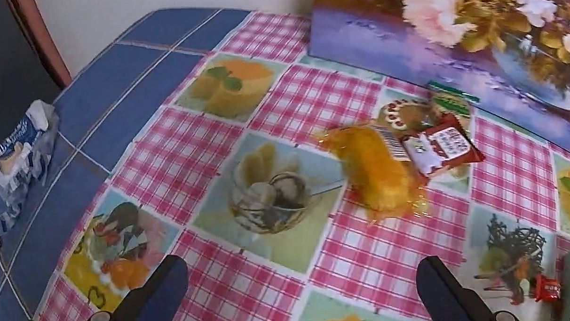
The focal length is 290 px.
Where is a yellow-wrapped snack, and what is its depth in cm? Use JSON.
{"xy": [389, 187], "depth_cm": 22.3}
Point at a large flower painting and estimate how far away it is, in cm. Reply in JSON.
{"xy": [506, 25], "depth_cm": 23.1}
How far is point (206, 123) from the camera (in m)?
0.322
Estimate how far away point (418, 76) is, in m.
0.328
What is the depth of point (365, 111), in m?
0.317
